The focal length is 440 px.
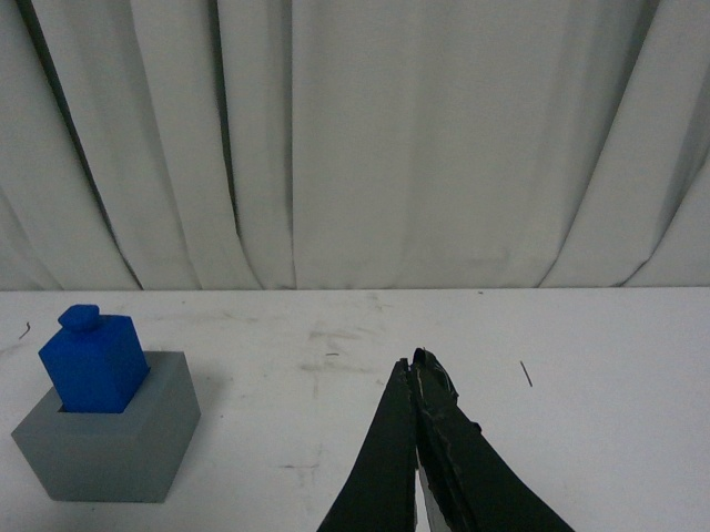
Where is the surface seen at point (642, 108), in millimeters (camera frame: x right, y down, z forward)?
(288, -164, 439)

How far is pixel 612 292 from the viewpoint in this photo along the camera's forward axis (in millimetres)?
593

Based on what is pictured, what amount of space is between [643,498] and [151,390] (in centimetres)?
39.1

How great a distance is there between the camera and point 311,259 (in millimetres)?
565

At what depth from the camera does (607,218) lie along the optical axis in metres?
0.520

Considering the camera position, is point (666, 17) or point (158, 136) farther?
point (158, 136)

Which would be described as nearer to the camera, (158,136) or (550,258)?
(158,136)

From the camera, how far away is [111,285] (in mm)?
596

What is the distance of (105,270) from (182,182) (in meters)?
0.190

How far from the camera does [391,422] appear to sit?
0.254 feet

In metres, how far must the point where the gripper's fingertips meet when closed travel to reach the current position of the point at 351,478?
0.036

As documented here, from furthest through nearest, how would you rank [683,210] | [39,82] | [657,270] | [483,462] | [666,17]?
[657,270]
[683,210]
[39,82]
[666,17]
[483,462]

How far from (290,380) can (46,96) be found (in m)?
0.379

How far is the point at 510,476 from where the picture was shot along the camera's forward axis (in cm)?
6.6

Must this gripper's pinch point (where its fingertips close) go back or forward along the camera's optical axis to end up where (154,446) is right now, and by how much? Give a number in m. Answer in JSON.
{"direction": "forward", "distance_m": 0.223}

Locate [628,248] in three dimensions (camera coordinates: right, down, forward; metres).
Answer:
(0.342, -0.028, 0.549)

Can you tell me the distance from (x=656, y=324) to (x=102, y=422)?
59.0 cm

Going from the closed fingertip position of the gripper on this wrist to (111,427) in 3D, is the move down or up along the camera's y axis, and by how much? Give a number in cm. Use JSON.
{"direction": "down", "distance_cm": 8.6}

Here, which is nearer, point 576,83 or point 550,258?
point 576,83

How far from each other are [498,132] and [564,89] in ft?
0.238

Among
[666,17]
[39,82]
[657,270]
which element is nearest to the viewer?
[666,17]

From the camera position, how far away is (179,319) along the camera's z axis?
0.550 meters

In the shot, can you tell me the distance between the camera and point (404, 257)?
1.854ft

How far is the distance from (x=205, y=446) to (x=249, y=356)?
12.1cm

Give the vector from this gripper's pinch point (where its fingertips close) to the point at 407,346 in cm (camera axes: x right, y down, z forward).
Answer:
(5.1, 6.3, 40.3)

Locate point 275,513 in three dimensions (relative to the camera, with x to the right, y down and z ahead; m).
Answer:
(-0.061, 0.184, 0.333)

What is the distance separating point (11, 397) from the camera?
0.443m
